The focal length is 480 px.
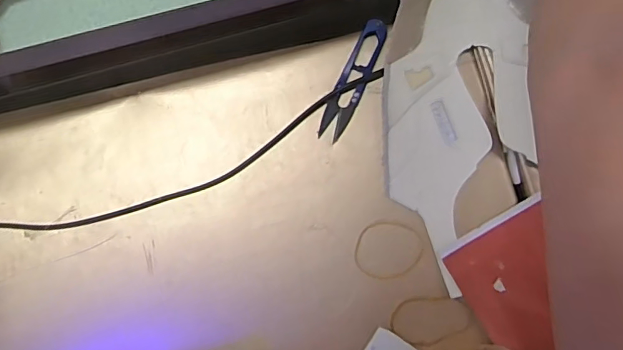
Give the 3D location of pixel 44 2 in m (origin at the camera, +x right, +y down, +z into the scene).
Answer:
(-0.200, -0.129, 0.364)

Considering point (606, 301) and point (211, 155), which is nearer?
point (606, 301)

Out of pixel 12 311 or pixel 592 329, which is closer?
pixel 592 329

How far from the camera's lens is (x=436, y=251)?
374mm

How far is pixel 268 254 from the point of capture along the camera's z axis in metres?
0.375

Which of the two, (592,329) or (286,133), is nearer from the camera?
(592,329)

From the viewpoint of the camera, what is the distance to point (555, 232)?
0.246m

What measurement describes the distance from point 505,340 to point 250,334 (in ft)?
0.639

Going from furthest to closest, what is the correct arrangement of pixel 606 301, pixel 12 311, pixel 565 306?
pixel 12 311, pixel 565 306, pixel 606 301

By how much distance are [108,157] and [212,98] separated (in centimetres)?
9.4

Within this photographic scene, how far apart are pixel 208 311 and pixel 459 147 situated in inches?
9.18

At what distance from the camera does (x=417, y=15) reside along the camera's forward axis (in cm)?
37.5

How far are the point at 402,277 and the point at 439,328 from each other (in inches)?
2.50

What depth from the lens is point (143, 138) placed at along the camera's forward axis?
1.258 ft

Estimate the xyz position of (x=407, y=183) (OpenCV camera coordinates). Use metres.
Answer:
(0.076, 0.007, 0.379)

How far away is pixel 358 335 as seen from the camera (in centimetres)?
37.2

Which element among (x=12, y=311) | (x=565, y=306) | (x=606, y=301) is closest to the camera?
(x=606, y=301)

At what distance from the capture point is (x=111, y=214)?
38.1 centimetres

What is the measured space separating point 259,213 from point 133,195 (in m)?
0.101

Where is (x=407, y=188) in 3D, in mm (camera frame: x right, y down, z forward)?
(76, 11, 379)

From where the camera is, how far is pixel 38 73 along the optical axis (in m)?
1.037

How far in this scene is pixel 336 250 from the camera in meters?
0.376

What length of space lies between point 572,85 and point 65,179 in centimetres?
35.7
